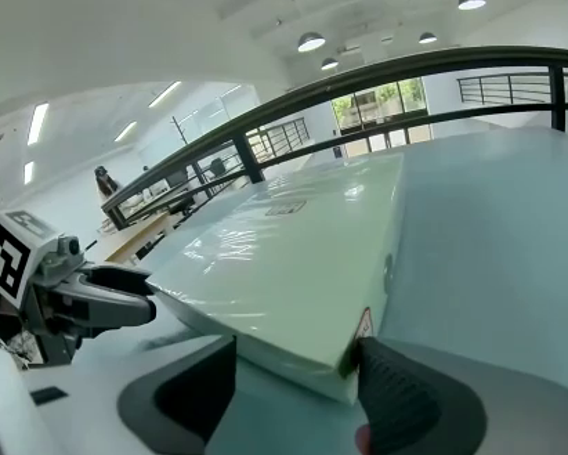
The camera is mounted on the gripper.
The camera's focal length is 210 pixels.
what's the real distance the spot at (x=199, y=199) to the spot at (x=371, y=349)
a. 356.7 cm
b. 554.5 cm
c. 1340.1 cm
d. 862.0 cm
a
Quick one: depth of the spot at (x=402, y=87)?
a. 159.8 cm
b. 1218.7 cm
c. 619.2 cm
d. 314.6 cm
c
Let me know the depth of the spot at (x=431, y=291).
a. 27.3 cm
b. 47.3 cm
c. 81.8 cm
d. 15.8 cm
d
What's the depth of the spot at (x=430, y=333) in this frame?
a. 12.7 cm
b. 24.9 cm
a
